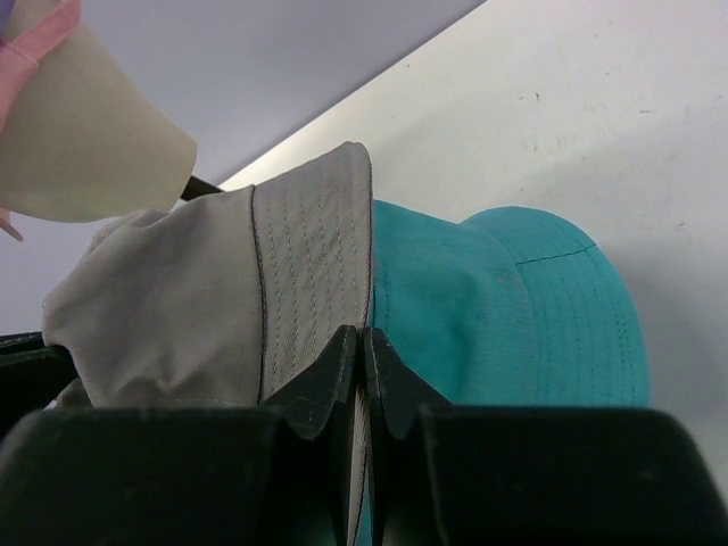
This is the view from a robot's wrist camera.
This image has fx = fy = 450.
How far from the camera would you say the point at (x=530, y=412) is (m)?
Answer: 0.033 m
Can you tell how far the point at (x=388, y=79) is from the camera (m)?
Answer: 0.611 m
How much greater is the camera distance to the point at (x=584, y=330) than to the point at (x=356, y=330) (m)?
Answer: 0.054 m
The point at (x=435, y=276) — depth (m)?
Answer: 0.194 m
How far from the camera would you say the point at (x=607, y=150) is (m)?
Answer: 0.362 m
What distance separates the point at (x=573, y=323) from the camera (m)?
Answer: 0.205 m
